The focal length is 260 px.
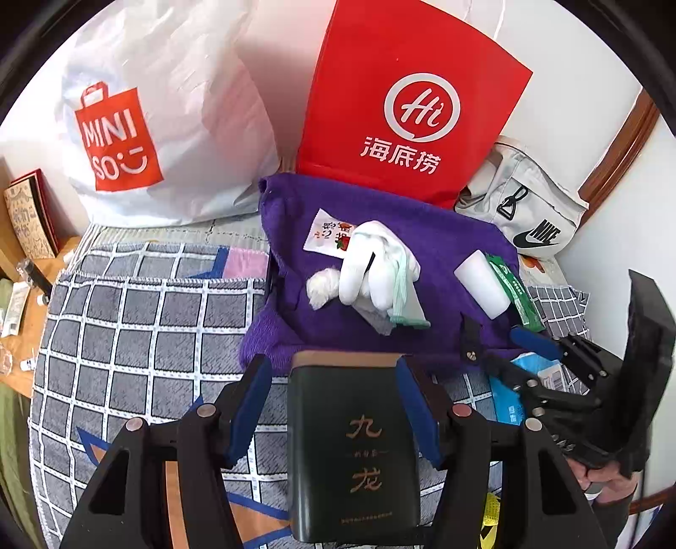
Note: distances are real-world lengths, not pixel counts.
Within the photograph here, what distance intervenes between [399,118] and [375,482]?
1.014 feet

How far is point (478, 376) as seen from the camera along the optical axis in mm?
242

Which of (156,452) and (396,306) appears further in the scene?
(396,306)

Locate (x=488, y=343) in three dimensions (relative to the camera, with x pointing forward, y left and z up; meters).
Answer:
(0.264, -0.182, -0.059)

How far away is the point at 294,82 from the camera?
0.823 feet

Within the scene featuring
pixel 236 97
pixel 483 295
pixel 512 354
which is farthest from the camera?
pixel 483 295

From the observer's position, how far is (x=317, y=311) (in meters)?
0.23

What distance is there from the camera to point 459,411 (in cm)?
7.3

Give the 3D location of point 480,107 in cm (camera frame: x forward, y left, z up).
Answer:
(19.7, -16.1, 20.5)

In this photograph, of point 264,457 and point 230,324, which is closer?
point 264,457

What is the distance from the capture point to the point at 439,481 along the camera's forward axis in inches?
6.90

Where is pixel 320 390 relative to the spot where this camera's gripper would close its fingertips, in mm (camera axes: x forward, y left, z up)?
(12, 8, -21)

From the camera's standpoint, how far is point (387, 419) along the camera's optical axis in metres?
0.14

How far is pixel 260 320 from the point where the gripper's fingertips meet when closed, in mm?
67

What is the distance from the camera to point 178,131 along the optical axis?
0.430 feet

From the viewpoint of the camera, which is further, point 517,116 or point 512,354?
point 517,116

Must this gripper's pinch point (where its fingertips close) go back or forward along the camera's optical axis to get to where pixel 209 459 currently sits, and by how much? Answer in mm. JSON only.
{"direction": "back", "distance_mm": 76}

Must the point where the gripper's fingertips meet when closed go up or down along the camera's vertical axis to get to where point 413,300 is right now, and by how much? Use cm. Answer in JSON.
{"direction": "up", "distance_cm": 2.8}

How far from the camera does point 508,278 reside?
0.29 meters

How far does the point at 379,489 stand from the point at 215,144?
260 mm

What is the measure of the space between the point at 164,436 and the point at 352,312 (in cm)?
19.2

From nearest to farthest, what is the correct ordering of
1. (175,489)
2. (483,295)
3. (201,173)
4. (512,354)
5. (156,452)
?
1. (156,452)
2. (175,489)
3. (201,173)
4. (512,354)
5. (483,295)

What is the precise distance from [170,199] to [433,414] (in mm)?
248

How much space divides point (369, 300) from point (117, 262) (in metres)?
0.26

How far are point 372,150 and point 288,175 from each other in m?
0.10

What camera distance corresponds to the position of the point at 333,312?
0.23 meters

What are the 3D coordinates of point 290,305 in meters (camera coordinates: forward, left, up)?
(0.219, 0.037, -0.010)
